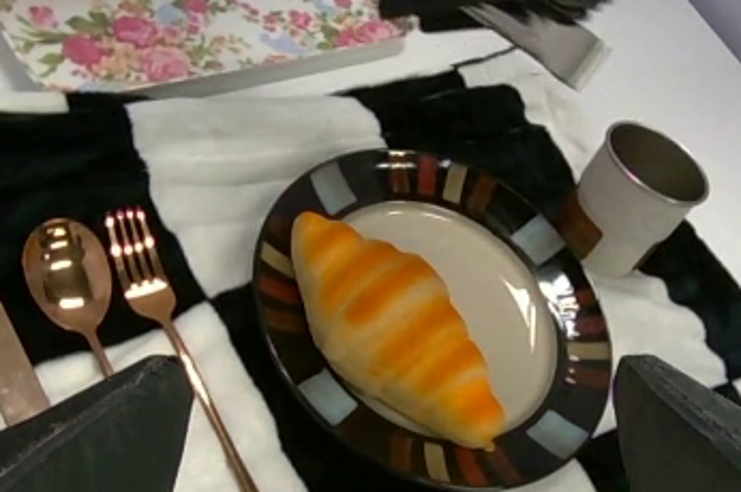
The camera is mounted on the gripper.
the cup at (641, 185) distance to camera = 20 inches.
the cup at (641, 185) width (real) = 3 inches.
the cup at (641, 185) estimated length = 4 inches.
